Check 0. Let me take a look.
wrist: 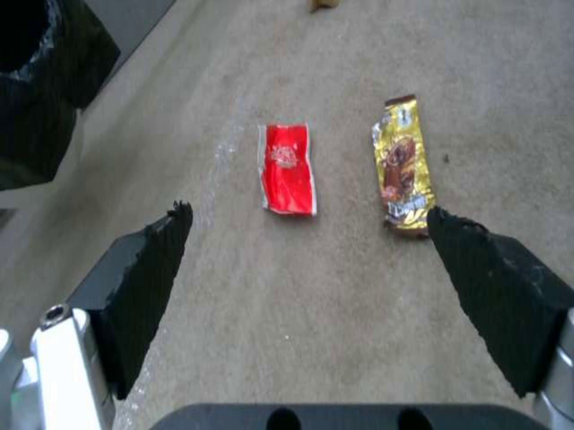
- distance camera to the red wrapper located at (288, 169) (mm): 462
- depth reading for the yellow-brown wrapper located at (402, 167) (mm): 444
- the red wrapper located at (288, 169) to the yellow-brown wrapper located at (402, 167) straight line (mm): 174
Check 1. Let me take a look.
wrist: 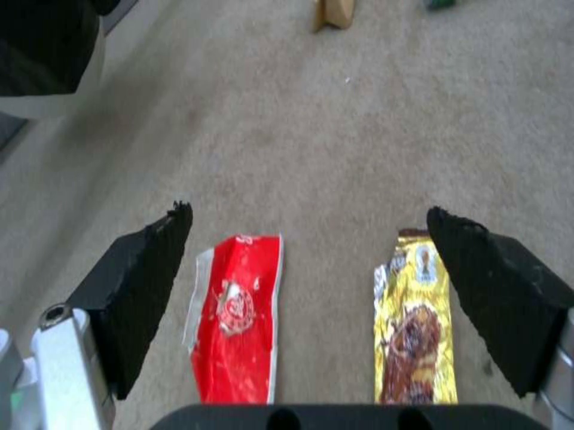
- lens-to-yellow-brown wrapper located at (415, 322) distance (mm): 291
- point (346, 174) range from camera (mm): 403
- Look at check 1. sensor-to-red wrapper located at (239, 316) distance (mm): 304
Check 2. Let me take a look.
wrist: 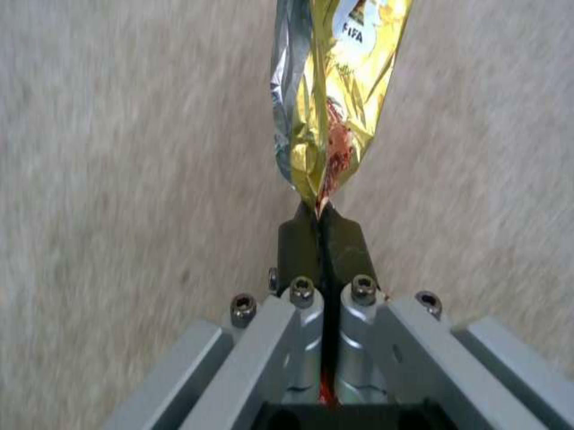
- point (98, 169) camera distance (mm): 148
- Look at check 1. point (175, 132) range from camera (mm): 528
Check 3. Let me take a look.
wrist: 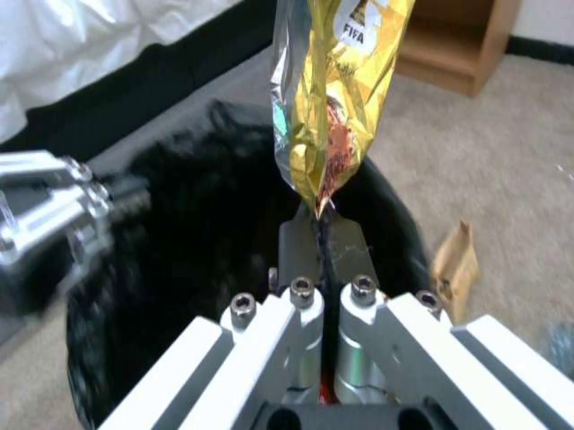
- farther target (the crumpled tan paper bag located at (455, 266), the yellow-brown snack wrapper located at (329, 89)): crumpled tan paper bag
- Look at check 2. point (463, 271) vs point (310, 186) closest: point (310, 186)
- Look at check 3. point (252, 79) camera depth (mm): 810
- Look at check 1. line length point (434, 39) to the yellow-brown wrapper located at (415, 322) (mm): 375
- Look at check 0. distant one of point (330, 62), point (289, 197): point (330, 62)
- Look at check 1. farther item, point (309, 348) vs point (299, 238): point (299, 238)
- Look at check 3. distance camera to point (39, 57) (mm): 458
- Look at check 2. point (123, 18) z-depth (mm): 168
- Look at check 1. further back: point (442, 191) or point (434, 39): point (434, 39)
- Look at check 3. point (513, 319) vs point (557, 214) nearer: point (513, 319)
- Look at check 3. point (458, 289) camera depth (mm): 512
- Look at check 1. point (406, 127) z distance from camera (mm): 415
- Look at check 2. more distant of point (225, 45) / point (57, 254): point (225, 45)
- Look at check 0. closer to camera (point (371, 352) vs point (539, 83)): point (371, 352)
